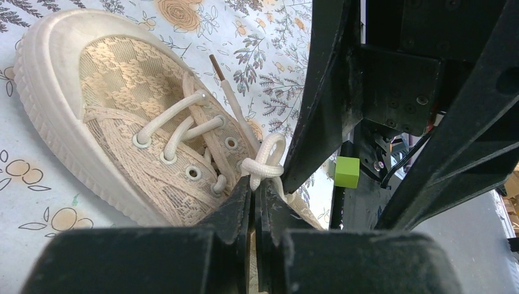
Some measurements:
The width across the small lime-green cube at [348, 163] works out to 3 centimeters.
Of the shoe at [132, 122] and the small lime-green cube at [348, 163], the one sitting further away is the small lime-green cube.
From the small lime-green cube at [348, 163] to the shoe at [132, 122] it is 24 centimeters.
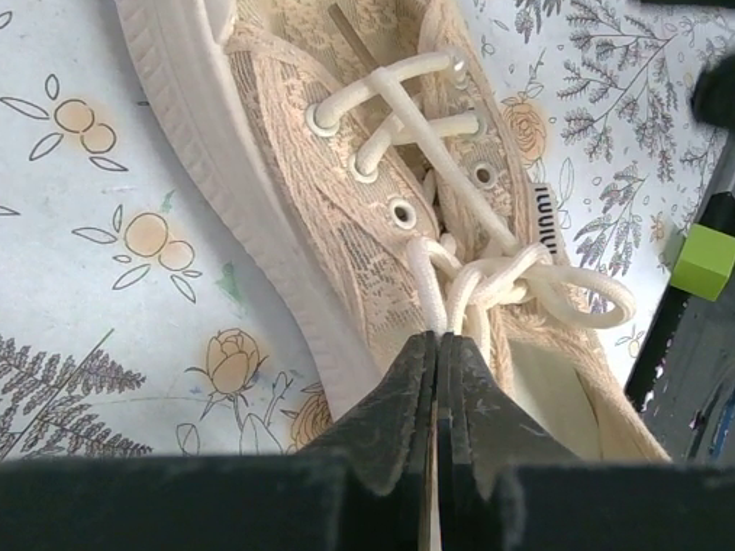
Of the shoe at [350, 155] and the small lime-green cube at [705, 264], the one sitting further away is the small lime-green cube.
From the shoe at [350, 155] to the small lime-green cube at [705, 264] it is 22 centimeters.
